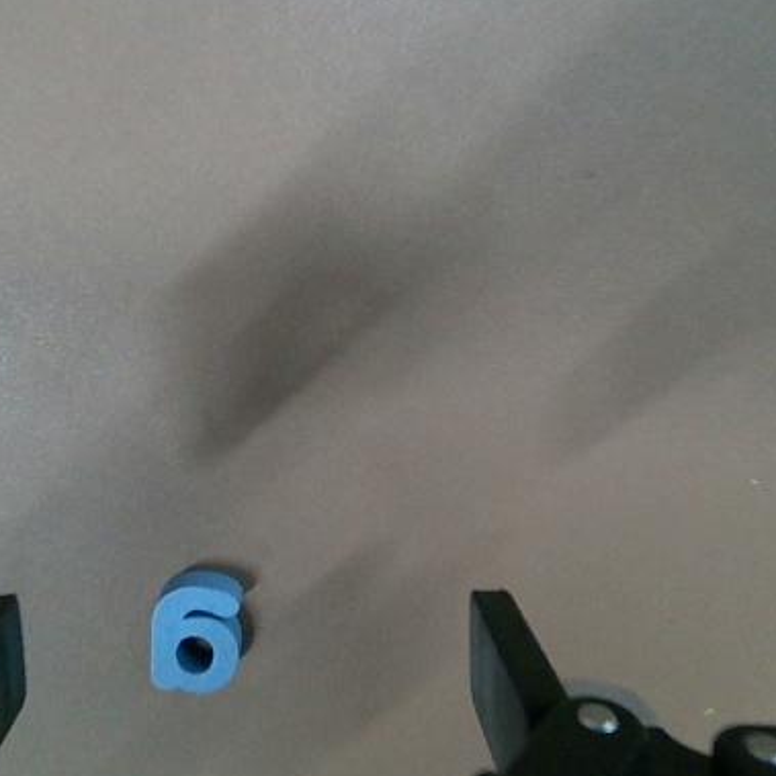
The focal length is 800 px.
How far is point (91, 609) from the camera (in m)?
0.217
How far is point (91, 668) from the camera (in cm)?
22.2
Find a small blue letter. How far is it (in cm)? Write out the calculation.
Position in the image: (197, 613)
Opposite edges: (194, 690), (198, 570)
Size in pixels = √((198 - 194)² + (690 - 570)²) = 120 px
Actual size ≈ 3.4 cm
Depth = focal length · actual size / size in pixels = 800 · 3.4 / 120 = 22.7 cm
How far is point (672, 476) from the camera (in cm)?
20.2
